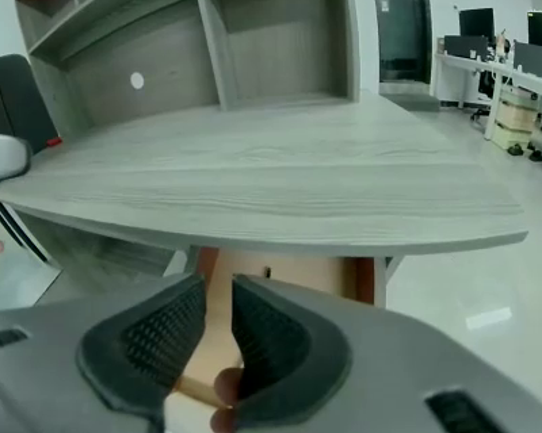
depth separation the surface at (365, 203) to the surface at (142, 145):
14.1 cm
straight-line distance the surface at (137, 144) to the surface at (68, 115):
52.1 cm
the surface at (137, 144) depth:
29.4 cm
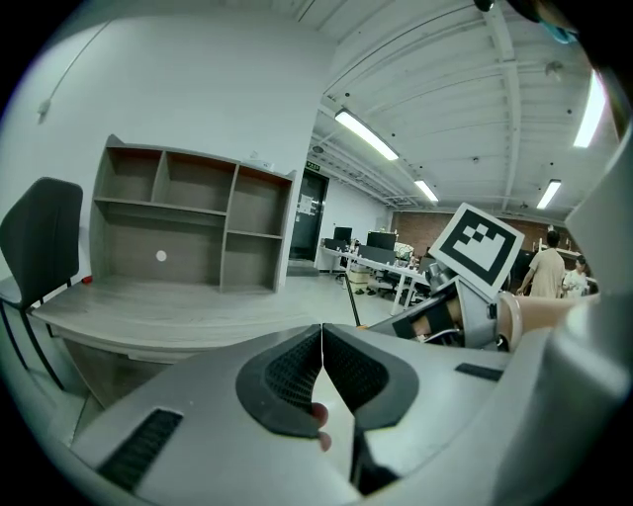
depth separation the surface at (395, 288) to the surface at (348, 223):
111.5 cm
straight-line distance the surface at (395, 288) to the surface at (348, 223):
220.2 cm
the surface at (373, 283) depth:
375.3 cm
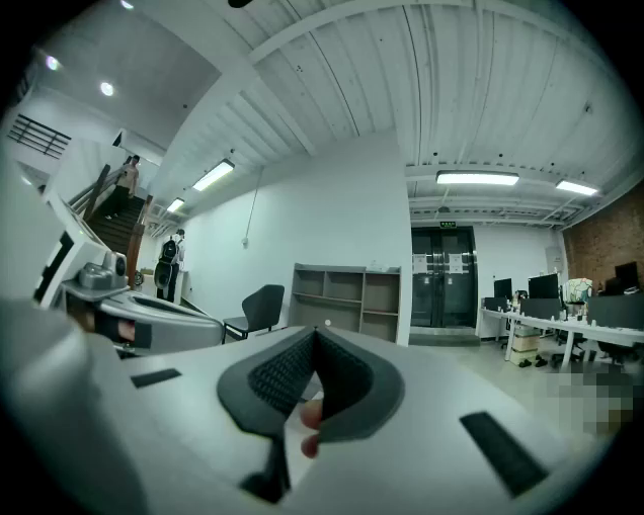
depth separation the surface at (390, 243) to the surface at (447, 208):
97.6 cm
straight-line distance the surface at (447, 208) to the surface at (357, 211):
203.6 cm
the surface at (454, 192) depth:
203.7 cm
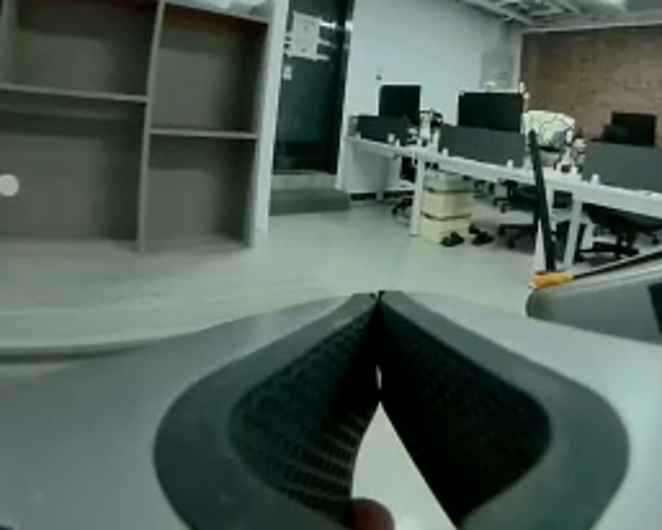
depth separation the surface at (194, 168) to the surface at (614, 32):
263.1 cm
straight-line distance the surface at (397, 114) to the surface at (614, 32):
334.6 cm
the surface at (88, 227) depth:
88.7 cm
